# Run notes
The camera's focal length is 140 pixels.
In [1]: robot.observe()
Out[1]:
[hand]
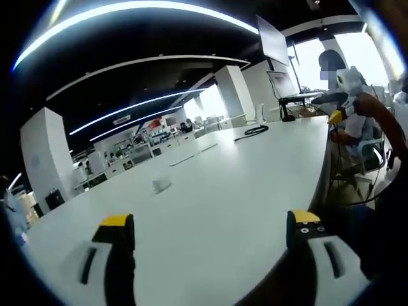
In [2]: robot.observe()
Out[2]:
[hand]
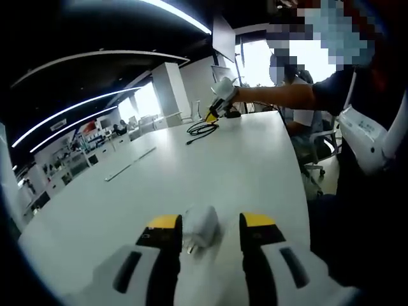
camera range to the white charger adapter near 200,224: 13.1 cm
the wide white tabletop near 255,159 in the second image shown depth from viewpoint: 29.5 cm
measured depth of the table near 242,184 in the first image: 27.4 cm
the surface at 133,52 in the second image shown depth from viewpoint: 221.4 cm
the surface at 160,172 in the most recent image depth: 36.5 cm
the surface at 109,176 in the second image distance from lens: 44.8 cm
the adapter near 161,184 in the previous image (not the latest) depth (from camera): 37.8 cm
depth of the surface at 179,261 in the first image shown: 13.0 cm
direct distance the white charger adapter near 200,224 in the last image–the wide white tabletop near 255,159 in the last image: 21.0 cm
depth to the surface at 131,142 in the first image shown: 538.6 cm
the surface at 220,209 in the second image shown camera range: 19.3 cm
